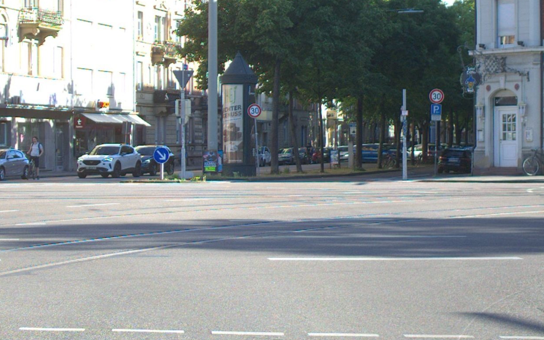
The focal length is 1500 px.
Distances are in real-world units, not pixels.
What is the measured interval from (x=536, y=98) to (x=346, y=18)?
1344 cm

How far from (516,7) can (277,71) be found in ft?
59.6

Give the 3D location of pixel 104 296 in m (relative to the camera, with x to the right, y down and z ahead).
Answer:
(-1.47, 1.11, 13.10)

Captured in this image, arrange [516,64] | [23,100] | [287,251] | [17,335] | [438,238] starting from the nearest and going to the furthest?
[17,335]
[287,251]
[438,238]
[516,64]
[23,100]

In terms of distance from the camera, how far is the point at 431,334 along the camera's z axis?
11.2 metres

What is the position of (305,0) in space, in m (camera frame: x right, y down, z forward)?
(1.49, -7.47, 66.37)

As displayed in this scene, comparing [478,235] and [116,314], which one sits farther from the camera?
[478,235]

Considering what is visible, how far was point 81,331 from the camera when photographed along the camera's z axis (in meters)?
11.0

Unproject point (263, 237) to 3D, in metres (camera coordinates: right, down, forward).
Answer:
(-0.12, 0.91, 20.21)

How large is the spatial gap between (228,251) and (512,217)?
26.0 ft

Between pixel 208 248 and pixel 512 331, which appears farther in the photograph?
pixel 208 248

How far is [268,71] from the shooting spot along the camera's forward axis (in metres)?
73.4

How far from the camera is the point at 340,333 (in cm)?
1109

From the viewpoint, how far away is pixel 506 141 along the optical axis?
59731 millimetres

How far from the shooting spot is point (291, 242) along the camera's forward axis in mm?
19391

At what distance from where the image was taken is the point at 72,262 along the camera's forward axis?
53.1ft

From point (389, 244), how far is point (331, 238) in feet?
2.89

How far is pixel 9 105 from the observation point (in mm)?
76706

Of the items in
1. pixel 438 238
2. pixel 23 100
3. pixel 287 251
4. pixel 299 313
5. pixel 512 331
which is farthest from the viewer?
pixel 23 100

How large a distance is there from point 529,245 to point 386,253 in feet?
7.08

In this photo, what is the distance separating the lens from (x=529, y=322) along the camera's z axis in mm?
12037

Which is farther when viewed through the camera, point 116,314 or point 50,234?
point 50,234

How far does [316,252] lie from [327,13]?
2013 inches
